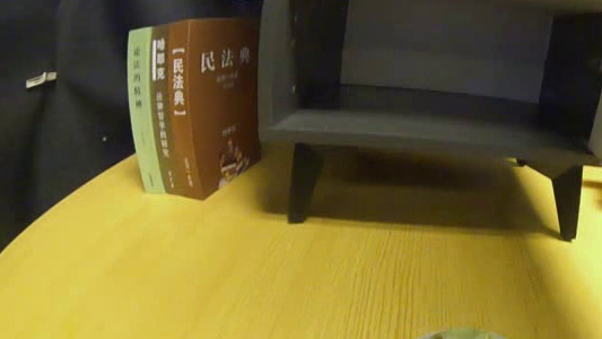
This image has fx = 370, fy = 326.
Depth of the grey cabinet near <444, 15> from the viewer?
50.0cm
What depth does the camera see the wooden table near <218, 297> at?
31.4cm
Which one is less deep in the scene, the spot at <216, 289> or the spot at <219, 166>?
The spot at <216, 289>
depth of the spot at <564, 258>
29.2cm
